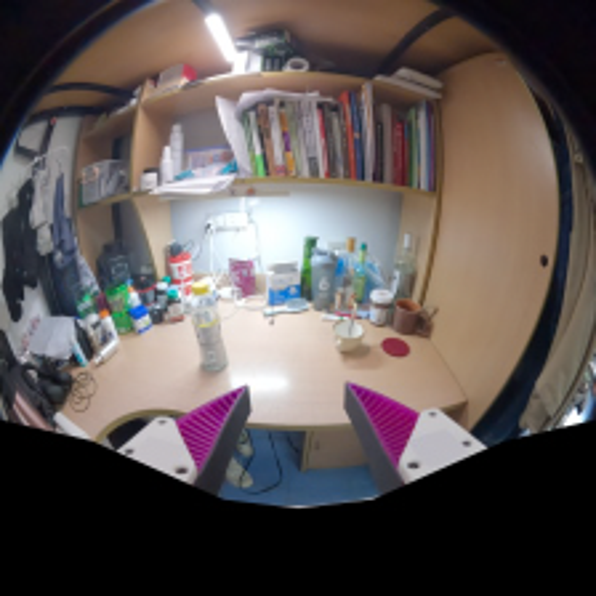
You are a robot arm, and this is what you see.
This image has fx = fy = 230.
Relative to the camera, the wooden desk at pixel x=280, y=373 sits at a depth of 58.0 cm.
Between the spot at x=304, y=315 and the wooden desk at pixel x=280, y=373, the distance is 31.6 cm.
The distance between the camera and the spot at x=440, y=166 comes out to 54.6 cm.
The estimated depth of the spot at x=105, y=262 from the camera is 69.6 cm.
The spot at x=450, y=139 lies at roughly 46.0 cm from the camera.
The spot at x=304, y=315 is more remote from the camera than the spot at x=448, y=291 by 23.7 cm.
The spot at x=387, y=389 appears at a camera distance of 52.9 cm.
